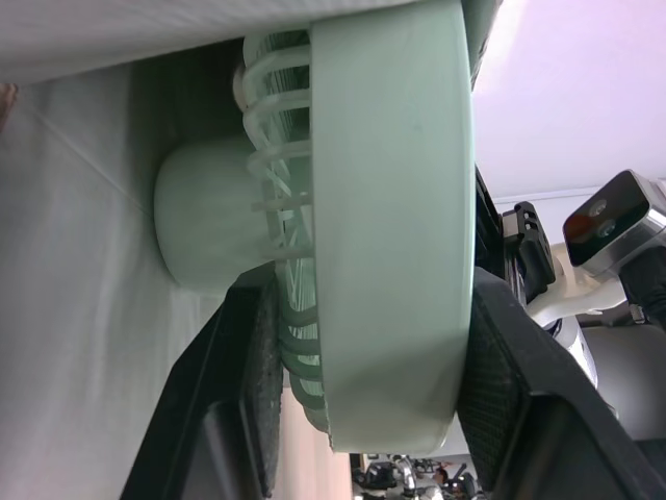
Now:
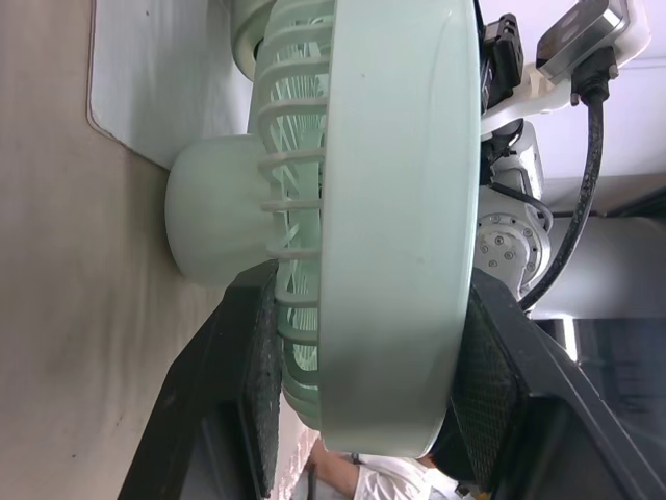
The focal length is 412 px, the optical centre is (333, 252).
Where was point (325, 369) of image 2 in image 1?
moved
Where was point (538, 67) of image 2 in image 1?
[575, 264]
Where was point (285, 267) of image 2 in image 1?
moved
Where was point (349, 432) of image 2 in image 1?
moved
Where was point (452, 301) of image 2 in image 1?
moved
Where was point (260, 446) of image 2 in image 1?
on the gripper
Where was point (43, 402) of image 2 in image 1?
out of view
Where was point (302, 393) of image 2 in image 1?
on the gripper
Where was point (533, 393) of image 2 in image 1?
on the gripper
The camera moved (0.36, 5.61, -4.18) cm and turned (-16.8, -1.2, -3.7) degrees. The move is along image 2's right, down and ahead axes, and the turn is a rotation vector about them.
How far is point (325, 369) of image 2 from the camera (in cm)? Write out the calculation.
Match in image 1: it moved, so can't triangulate
Depth by eye ~ 6.9 cm
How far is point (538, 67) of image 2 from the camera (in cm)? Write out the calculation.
Match in image 1: (575, 264)
Lens distortion: small
With the camera's turn undone = (575, 264) rotated by (16.8, 1.2, 3.7) degrees = (597, 157)
Disparity in y = 157 - 67 = 90 px
Pixels from centre = 157 - 252 = -95 px
Depth = (focal length * move down - pixels from centre * move ahead) / disparity = (412 * 5.61 - (-95) * (-4.18)) / 90 = (2311.32 - 397.1) / 90 = 1914.22 / 90 = 21.3 cm
